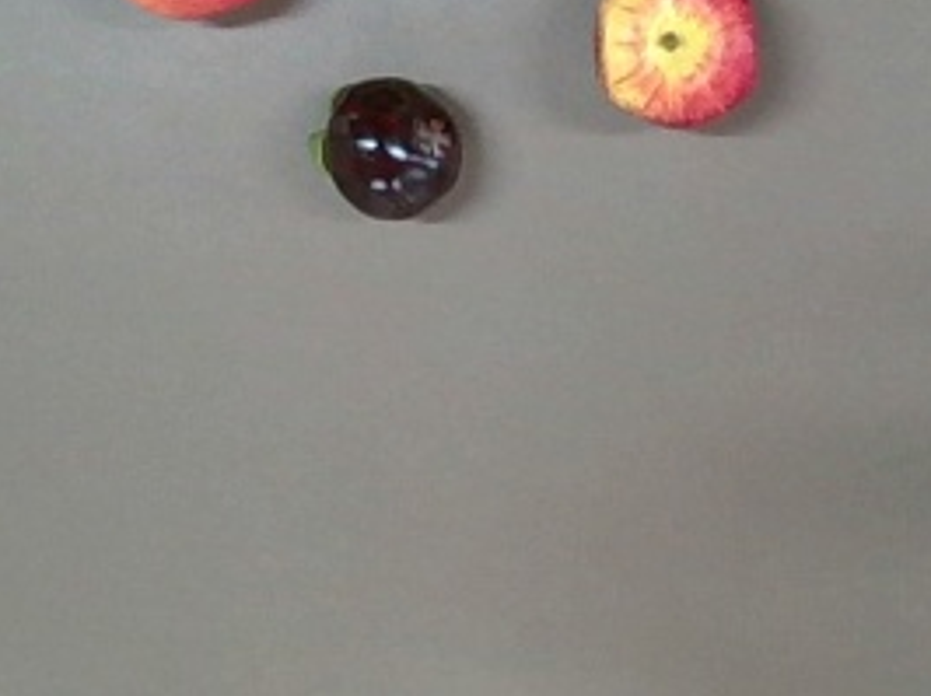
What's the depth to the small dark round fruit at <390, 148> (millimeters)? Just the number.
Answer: 570
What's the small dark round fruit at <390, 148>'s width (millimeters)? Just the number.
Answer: 62
